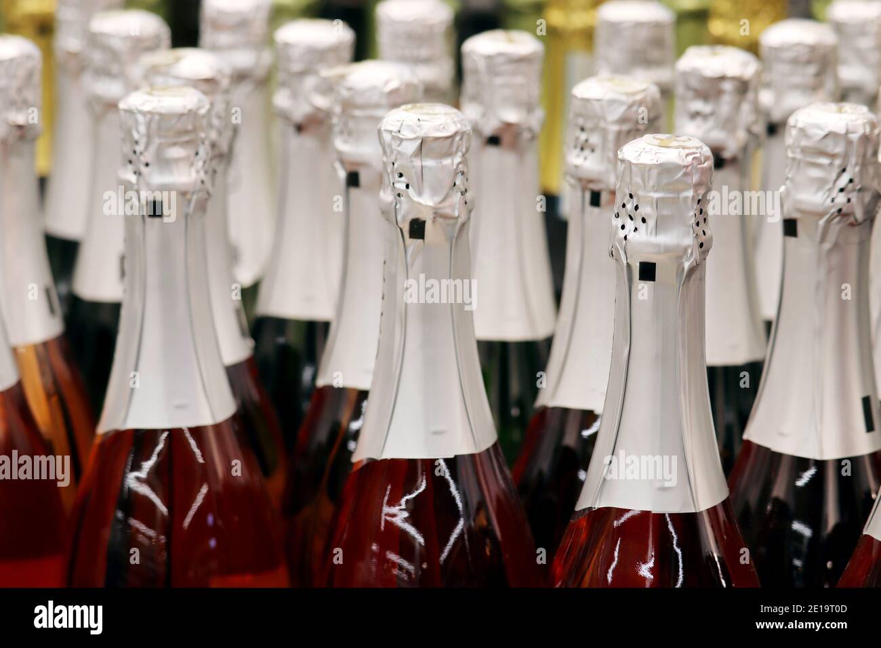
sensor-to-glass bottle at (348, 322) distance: 74.1cm
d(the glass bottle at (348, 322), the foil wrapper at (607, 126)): 13.6cm
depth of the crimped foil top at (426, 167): 61.5cm
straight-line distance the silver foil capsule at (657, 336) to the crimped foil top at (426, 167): 9.4cm
